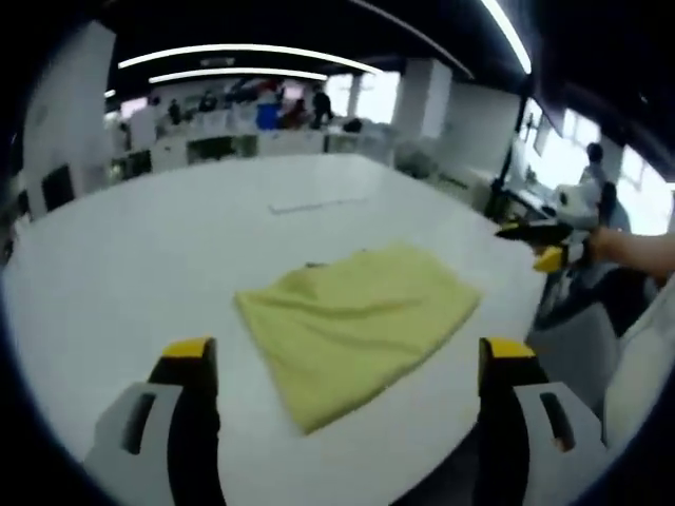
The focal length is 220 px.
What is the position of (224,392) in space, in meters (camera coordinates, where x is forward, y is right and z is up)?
(0.178, -0.132, -0.159)

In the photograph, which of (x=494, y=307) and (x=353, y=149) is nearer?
(x=494, y=307)

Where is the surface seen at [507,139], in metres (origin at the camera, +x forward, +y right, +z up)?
(3.319, 3.309, 2.176)

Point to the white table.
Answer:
(127, 274)

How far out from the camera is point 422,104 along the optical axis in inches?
139.97

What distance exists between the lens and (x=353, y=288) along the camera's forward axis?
1.154 ft

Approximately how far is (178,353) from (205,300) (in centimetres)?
25.5

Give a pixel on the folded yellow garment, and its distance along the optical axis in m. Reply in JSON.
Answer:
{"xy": [359, 316], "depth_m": 0.306}

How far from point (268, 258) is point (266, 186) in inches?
15.03

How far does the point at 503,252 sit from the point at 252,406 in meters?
0.697

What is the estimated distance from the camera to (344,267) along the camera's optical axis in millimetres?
391

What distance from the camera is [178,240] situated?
37.3 centimetres

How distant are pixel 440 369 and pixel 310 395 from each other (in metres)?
0.167

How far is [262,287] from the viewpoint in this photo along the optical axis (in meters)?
0.324

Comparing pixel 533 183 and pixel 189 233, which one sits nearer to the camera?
pixel 189 233

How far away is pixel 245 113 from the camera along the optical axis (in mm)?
1904

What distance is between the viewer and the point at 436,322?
312 mm

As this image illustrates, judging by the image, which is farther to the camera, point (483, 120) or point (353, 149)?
point (483, 120)

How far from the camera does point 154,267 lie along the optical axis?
299 millimetres
